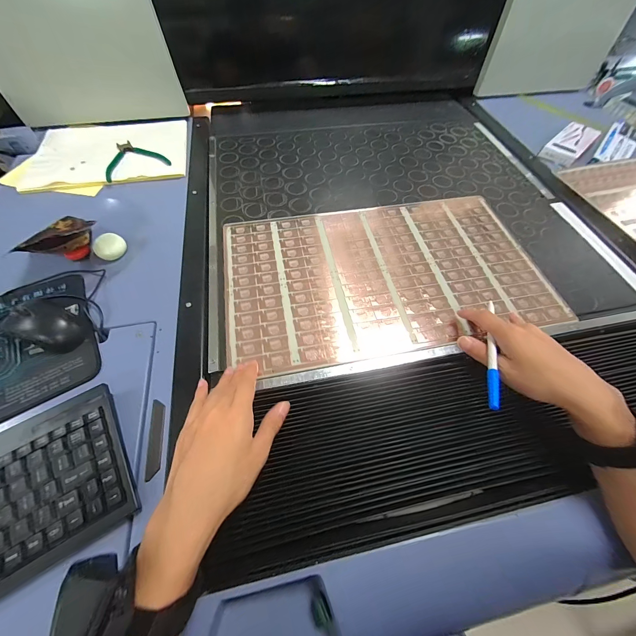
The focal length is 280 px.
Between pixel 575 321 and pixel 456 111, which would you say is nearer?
pixel 575 321

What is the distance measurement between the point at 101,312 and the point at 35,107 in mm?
616

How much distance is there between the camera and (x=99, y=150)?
598 mm

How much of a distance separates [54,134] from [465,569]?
109.2 centimetres

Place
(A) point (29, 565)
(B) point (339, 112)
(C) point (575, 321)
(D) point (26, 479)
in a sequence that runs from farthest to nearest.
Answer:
(B) point (339, 112)
(C) point (575, 321)
(D) point (26, 479)
(A) point (29, 565)

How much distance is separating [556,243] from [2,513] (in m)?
0.826

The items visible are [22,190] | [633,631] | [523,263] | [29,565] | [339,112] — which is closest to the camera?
[29,565]

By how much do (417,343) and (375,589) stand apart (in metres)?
0.283

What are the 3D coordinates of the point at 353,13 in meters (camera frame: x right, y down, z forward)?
(0.177, -1.511, 1.364)

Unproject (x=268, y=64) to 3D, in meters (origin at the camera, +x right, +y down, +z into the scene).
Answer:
(-0.272, -1.402, 1.520)

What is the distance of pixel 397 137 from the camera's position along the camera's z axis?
669mm

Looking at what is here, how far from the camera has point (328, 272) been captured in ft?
1.486

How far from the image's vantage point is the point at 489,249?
0.481 meters

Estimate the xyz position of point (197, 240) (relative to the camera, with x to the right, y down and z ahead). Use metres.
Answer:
(-0.213, -0.138, 0.487)

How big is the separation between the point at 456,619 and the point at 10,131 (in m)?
1.133

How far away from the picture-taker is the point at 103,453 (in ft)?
0.945

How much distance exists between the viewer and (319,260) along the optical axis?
46.5 centimetres

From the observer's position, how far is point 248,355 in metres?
0.375

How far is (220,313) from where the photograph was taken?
409 mm

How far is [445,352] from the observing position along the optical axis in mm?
362

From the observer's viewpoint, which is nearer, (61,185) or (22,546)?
(22,546)

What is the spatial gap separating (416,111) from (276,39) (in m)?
1.257
